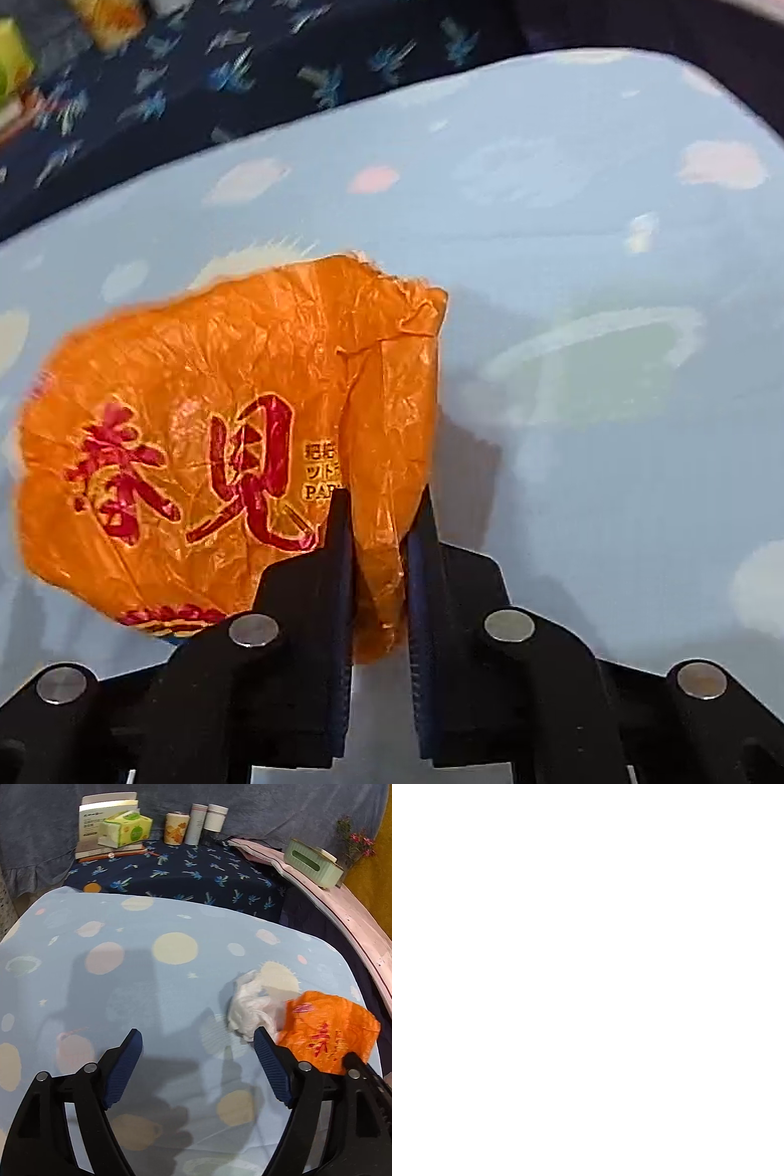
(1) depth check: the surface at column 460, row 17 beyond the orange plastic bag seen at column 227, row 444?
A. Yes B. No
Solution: A.
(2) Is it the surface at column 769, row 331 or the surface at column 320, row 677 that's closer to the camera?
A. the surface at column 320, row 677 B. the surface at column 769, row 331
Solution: A.
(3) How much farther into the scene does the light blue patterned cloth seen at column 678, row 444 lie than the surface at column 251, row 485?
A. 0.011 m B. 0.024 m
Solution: B.
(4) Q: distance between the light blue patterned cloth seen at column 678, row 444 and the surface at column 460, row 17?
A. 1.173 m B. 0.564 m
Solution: B.
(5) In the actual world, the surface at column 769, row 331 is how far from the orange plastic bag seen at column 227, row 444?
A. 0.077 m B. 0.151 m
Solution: B.
